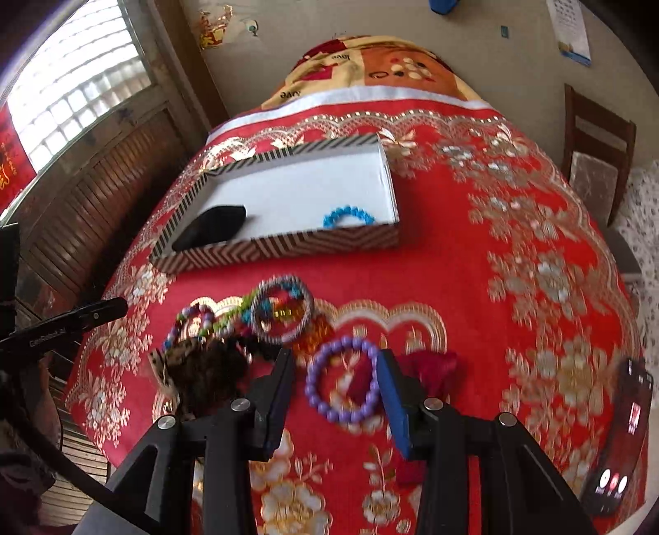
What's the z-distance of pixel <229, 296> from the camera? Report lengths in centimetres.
26.6
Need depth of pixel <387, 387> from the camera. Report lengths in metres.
0.097
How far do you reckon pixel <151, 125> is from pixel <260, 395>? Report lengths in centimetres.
84.6
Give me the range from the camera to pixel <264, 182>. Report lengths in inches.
15.1
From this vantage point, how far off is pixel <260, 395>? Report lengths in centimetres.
8.4
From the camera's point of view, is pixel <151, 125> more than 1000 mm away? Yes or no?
No.
